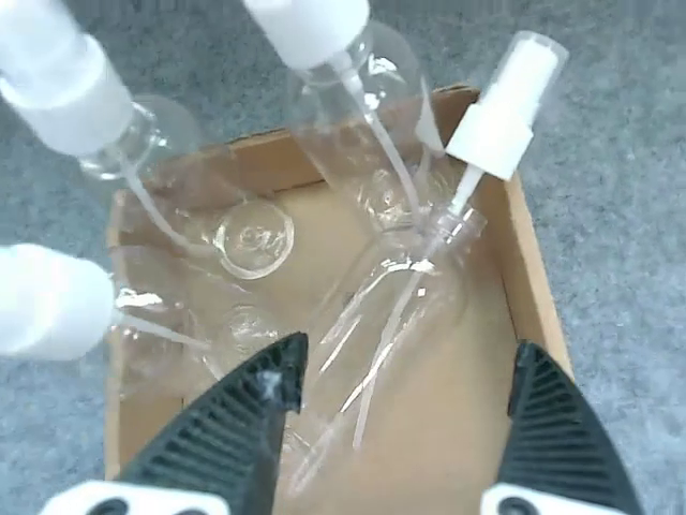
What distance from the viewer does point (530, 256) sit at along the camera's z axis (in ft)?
0.539

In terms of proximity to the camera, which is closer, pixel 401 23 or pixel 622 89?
pixel 622 89

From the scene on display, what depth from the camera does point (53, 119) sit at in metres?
0.105

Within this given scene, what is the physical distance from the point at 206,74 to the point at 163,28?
4.4 centimetres

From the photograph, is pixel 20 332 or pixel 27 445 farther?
pixel 27 445

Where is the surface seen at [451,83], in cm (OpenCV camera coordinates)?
(4.4, -8.0, 22.1)

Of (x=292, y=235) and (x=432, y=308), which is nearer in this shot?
(x=432, y=308)

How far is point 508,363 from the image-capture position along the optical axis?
18.3 centimetres

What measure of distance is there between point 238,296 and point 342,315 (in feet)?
0.160

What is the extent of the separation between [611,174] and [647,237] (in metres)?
0.029

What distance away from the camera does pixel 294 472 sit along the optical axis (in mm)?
190

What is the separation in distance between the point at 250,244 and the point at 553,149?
0.138m

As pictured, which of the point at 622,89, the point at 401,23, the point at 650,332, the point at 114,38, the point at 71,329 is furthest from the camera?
the point at 114,38

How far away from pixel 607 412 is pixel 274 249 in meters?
0.146

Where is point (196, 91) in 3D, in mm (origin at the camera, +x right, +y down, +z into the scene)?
(-82, -86, 252)

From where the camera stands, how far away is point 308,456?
19.1cm

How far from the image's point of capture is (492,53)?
0.726 feet

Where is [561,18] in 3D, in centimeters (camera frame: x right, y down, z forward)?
(9.3, -10.8, 21.9)

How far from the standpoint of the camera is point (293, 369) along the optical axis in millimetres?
112

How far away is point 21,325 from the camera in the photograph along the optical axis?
0.309 feet

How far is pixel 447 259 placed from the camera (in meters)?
0.198

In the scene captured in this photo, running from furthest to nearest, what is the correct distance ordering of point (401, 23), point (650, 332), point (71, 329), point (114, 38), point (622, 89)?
point (114, 38) → point (401, 23) → point (622, 89) → point (650, 332) → point (71, 329)

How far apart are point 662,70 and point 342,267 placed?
0.520 feet
